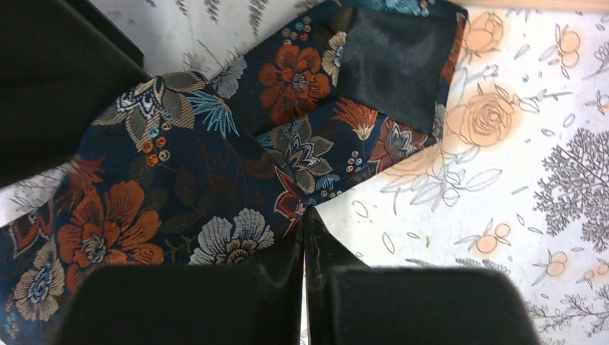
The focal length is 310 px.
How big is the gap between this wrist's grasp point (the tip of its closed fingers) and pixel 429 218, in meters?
0.065

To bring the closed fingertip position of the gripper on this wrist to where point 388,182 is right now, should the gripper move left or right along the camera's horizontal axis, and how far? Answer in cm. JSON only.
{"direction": "right", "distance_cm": 4.1}

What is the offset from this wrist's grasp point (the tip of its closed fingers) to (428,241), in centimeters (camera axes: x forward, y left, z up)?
(1.4, -6.5, -1.6)

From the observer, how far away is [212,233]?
0.087 metres

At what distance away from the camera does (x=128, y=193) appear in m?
0.085

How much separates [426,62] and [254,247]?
4.12 inches

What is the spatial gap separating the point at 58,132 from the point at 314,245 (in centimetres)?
7.9

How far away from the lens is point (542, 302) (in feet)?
0.589

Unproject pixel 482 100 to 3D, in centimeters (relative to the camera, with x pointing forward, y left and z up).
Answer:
(15.0, -8.5, 3.7)

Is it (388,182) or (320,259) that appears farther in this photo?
(388,182)

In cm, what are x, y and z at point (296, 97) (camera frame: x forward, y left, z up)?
(13.2, 0.5, 3.3)

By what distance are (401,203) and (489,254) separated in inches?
2.39

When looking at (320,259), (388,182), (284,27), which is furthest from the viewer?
(388,182)

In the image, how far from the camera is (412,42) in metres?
0.129

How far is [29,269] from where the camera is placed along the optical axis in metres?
0.092

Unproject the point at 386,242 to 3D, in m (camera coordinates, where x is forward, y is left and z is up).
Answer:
(0.161, -0.041, -0.035)

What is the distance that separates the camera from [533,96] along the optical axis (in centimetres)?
15.2

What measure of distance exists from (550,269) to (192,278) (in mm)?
211

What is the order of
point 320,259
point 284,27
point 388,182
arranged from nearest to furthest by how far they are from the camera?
point 320,259 → point 284,27 → point 388,182

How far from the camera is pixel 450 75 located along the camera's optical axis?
0.138 metres

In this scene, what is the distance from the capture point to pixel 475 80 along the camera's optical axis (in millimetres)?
147

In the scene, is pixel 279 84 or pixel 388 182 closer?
pixel 279 84

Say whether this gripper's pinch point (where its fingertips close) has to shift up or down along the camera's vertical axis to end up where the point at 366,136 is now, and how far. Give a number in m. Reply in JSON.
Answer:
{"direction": "up", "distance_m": 0.035}

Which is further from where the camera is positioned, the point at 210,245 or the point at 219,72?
the point at 219,72

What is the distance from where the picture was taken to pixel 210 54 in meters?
0.133

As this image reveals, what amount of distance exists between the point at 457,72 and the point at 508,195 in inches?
2.79
